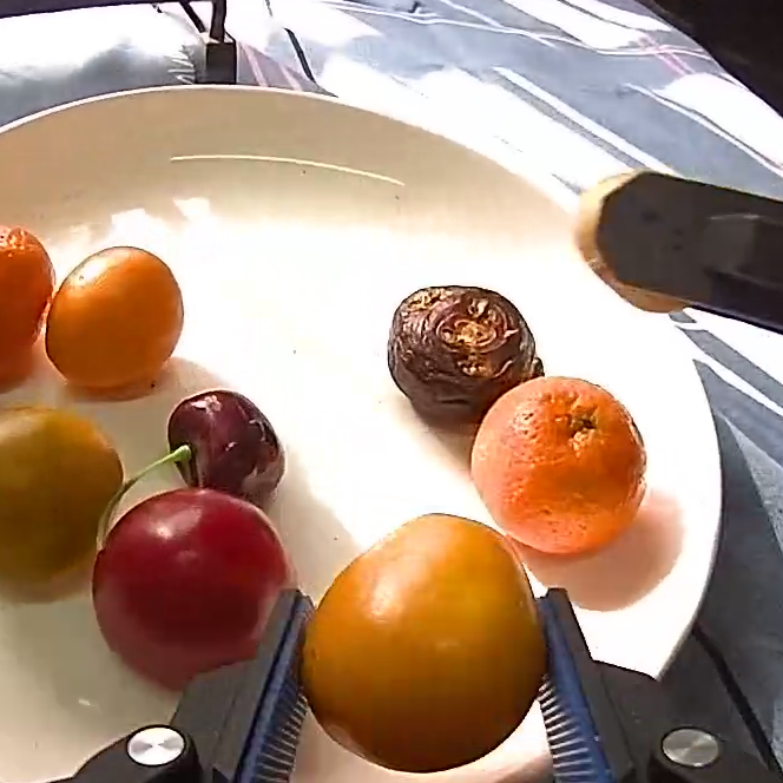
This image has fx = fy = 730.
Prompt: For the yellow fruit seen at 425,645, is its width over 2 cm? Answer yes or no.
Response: Yes

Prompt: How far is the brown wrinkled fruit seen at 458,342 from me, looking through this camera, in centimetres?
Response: 20.0

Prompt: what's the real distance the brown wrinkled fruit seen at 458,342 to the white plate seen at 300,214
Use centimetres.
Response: 9.3

